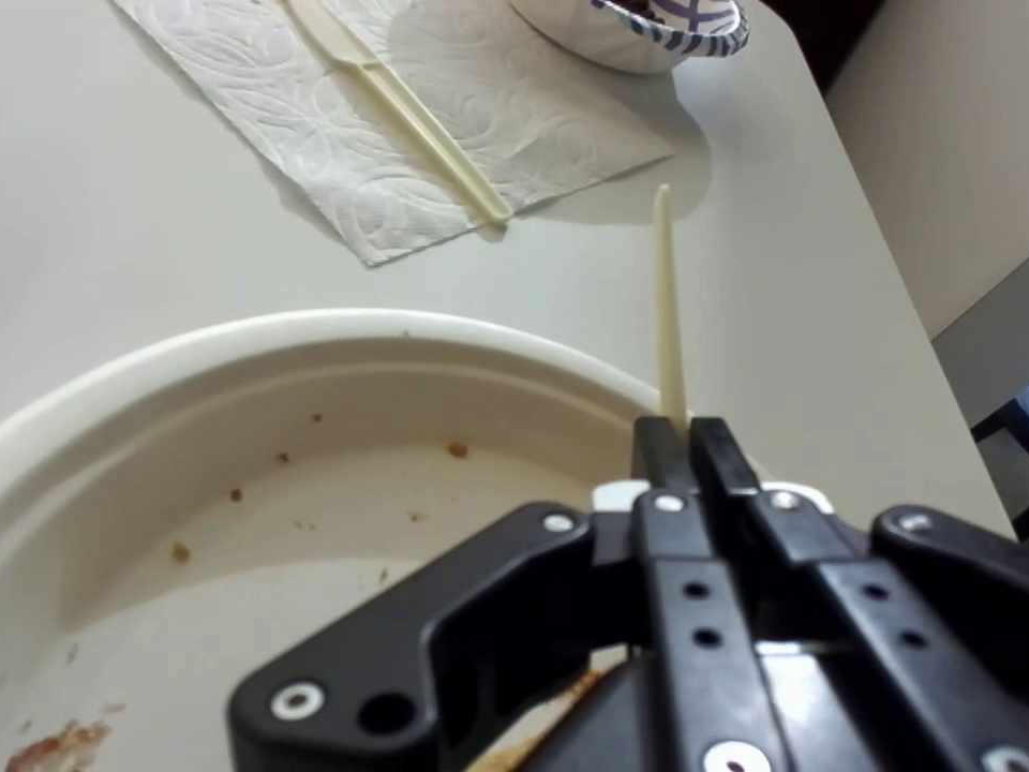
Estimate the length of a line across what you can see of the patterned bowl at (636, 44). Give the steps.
True size ≈ 9.8 cm
Edge pixels: (548, 36), (747, 36)
Size in the image = 747 - 548 = 199 px
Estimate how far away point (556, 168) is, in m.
0.302
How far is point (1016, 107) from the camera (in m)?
0.779
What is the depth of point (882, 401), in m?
0.294
